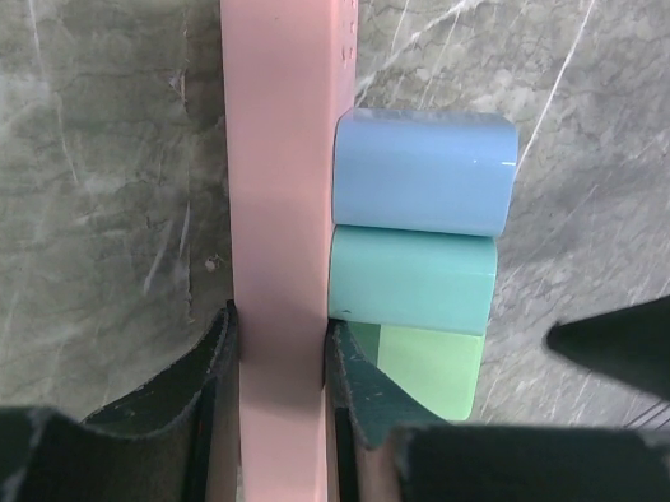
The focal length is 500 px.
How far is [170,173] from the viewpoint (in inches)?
5.71

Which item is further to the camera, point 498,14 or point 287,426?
point 498,14

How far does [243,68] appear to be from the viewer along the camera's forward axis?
11.0cm

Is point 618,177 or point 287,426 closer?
point 287,426

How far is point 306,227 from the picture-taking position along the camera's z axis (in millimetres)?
123

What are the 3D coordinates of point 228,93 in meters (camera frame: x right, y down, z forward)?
(-0.024, -0.036, 0.113)

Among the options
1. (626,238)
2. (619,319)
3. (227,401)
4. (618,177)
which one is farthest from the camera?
(626,238)

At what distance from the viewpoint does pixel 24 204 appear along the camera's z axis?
0.12 m

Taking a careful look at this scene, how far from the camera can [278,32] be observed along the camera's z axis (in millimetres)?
107

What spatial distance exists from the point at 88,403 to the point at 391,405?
11.5cm

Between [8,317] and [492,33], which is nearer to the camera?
[8,317]

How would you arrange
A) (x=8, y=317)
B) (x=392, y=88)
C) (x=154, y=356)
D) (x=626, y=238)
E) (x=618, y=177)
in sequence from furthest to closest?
(x=626, y=238), (x=618, y=177), (x=392, y=88), (x=154, y=356), (x=8, y=317)

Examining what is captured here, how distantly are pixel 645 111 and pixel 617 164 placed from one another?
0.117 ft

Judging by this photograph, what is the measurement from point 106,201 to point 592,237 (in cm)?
29.5

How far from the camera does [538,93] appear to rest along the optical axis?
24.0cm

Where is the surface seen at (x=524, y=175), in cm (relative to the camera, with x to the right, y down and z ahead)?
(9.4, -3.8, 25.5)

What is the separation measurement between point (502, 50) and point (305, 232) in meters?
0.14

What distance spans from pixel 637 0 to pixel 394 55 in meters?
0.17

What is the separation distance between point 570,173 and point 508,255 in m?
0.06

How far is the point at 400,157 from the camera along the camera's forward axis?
0.12 meters

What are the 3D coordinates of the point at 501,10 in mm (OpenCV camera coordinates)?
(67, -97, 206)

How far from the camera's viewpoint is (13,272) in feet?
0.42

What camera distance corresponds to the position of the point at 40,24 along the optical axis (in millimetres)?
115
